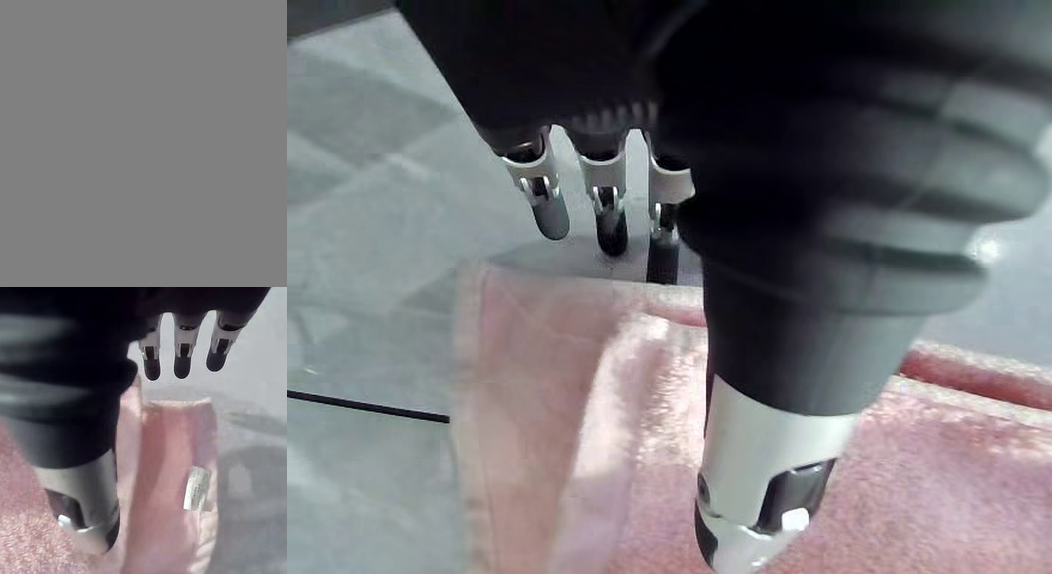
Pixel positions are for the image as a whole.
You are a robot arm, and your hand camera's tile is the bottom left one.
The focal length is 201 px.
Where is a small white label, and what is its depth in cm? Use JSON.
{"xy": [196, 489], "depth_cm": 17.8}
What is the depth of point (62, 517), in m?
0.07
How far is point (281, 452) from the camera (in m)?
0.24
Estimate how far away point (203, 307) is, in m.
0.07
